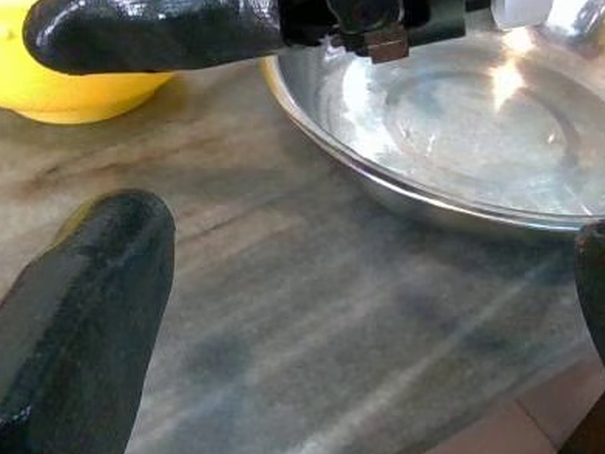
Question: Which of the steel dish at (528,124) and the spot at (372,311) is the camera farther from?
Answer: the steel dish at (528,124)

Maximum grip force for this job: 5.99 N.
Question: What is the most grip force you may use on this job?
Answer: I may use a grip force of at most 5.99 N.

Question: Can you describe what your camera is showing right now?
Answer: A shiny metal bowl and part of a yellow object sit on a grey-brown streaked surface, with black gripper parts around the edges of the view.

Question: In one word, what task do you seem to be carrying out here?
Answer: Unclear

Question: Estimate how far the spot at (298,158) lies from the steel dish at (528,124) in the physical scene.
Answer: 8.6 cm

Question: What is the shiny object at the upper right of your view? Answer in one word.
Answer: Bowl

